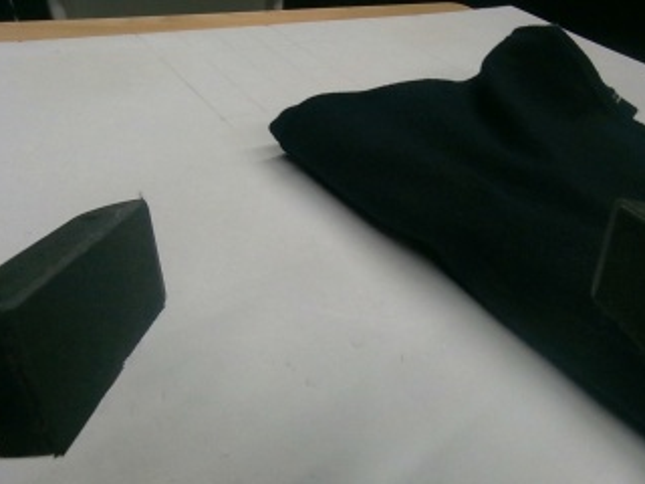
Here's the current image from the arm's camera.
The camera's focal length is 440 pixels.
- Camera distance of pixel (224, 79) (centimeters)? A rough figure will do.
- Around 32 cm.
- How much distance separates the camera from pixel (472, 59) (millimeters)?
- Approximately 432 mm.
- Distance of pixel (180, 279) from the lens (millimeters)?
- About 181 mm from the camera.
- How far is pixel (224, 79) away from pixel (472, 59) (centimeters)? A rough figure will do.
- Best guess: 26 cm.
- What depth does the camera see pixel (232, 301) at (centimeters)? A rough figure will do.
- Looks like 18 cm.
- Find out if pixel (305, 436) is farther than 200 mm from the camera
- No.
